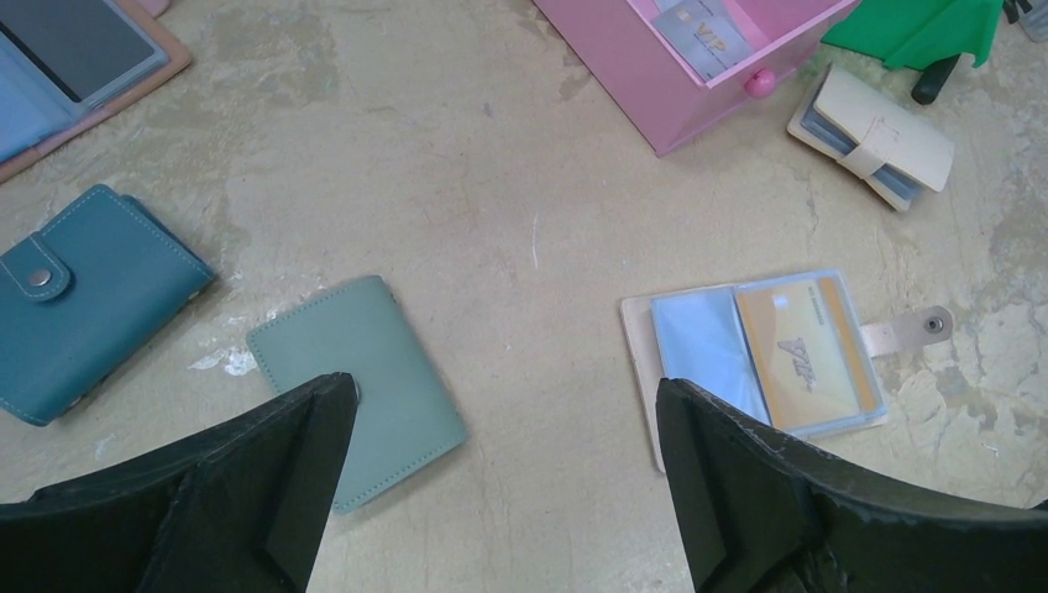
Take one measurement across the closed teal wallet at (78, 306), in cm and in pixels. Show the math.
True size ≈ 7.7 cm
Edge pixels: (21, 241), (125, 360)
Size in pixels = √((125 - 21)² + (360 - 241)²) = 158 px
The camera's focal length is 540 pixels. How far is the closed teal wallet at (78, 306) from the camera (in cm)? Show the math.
Depth = focal length × true size / size in pixels = 540 × 7.7 / 158 = 26.3 cm
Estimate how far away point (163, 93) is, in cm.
32.7
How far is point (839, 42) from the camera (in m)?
0.42
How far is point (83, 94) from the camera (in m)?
0.31
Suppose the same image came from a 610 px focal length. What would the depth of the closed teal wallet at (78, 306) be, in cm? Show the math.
Depth = focal length × true size / size in pixels = 610 × 7.7 / 158 = 29.7 cm
